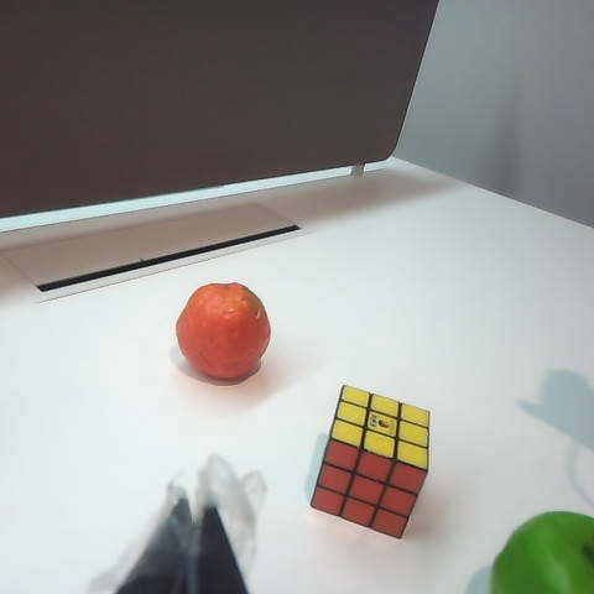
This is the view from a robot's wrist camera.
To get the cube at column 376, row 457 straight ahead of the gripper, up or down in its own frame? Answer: down
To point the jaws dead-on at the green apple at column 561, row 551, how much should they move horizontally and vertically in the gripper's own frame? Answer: right: 15.5 centimetres, down: 15.2 centimetres
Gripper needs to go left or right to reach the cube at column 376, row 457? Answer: right
